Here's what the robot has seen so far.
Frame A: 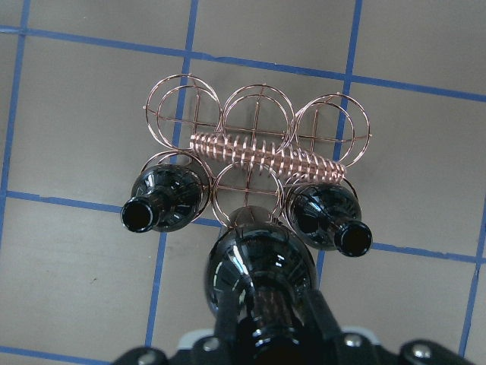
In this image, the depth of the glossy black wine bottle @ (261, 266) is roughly 20.2 centimetres.
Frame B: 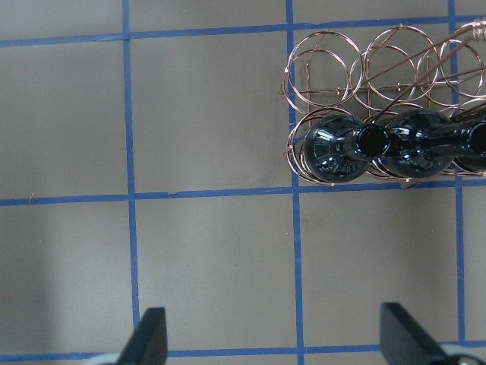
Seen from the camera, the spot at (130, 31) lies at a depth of 52.0 centimetres.
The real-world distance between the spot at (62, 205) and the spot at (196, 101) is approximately 25.5 centimetres.
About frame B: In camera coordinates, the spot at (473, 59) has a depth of 51.0 centimetres.
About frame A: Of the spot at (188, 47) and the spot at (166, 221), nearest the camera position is the spot at (166, 221).
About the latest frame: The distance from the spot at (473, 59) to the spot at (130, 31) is 50.5 centimetres.
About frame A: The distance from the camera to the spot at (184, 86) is 45.2 centimetres.
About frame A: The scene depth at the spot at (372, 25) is 50.9 centimetres.
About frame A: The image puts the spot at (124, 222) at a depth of 26.8 centimetres.
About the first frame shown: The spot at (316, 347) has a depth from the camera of 13.0 centimetres.
